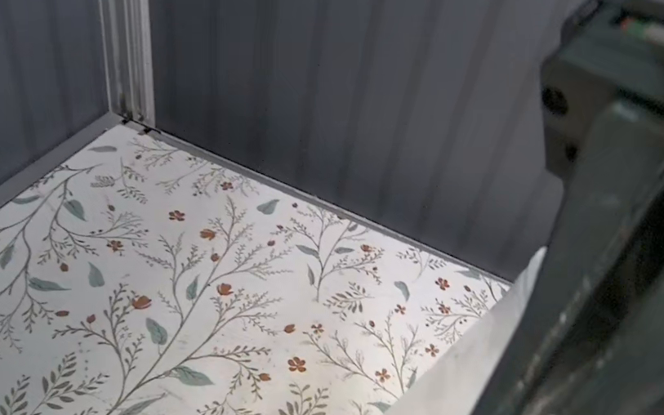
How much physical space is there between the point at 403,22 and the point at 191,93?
293 mm

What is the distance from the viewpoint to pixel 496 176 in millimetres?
629

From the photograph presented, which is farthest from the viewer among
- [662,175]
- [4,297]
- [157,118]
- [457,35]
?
[157,118]

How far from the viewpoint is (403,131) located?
64.9 centimetres

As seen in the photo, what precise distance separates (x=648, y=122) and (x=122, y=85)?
2.379ft

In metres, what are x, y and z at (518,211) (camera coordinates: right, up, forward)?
(0.223, -0.007, 0.640)

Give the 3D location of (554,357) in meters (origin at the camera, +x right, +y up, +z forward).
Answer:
(0.046, -0.029, 0.106)

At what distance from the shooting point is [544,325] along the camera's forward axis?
106 mm

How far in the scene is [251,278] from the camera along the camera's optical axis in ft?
1.82

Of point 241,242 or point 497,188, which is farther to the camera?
point 497,188

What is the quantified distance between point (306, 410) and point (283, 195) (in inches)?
10.75

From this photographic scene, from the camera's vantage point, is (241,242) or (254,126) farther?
(254,126)

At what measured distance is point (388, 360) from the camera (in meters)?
0.51

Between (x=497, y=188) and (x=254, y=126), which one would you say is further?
(x=254, y=126)

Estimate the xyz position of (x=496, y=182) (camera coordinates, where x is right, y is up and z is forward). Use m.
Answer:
(0.193, 0.025, 0.634)

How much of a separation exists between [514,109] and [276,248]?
28.7cm

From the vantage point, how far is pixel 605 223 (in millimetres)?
105

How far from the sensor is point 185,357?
0.47m

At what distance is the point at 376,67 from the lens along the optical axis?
625 mm

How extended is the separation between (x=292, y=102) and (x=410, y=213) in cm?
19.0

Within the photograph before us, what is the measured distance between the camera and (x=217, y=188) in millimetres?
650

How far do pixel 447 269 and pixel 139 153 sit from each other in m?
0.37

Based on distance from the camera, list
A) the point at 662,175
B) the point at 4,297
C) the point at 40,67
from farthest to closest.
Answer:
the point at 40,67 → the point at 4,297 → the point at 662,175
